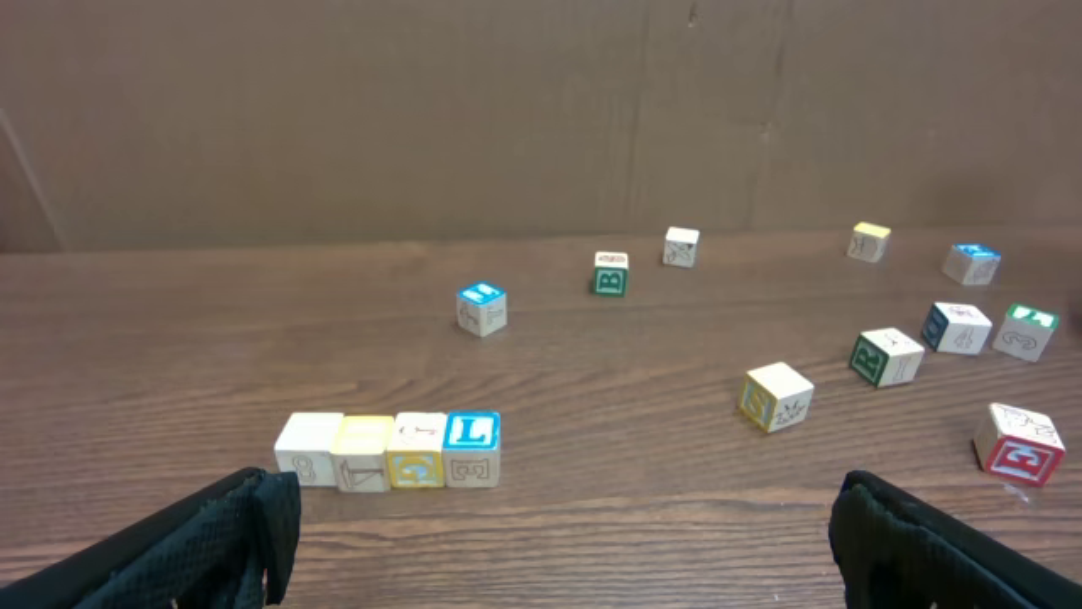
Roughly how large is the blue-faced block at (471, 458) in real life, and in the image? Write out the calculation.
True span ≈ 4.1 cm
Endpoints: (471, 411), (471, 486)
Span in the image = 486 − 411 = 75 px
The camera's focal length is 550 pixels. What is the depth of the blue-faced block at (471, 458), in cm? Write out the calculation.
Depth = focal length × true span ÷ span in the image = 550 × 4.1 ÷ 75 = 30.1 cm
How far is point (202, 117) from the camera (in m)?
0.53
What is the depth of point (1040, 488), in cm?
31.0
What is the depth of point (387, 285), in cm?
52.1
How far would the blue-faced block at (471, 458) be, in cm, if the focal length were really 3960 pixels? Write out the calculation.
Depth = focal length × true span ÷ span in the image = 3960 × 4.1 ÷ 75 = 216.5 cm
